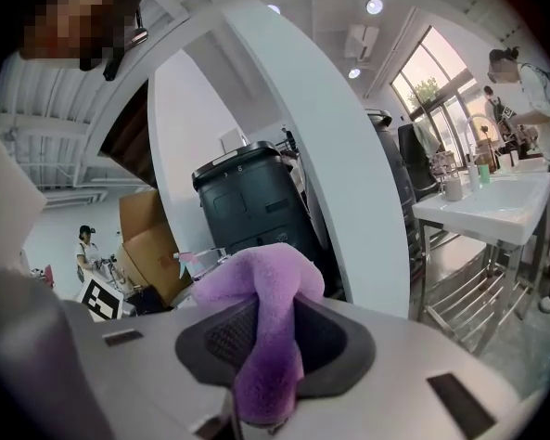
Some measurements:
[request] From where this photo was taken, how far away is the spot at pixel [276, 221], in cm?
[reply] Roughly 67.2 centimetres.
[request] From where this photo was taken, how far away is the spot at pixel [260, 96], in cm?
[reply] Roughly 357.4 centimetres.
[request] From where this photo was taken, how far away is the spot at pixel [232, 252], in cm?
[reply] Roughly 70.8 centimetres.
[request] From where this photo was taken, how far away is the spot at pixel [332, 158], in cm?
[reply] Roughly 33.4 centimetres.
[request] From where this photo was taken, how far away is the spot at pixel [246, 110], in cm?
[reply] Roughly 394.4 centimetres.
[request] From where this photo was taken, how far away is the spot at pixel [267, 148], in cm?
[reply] Roughly 62.8 centimetres.
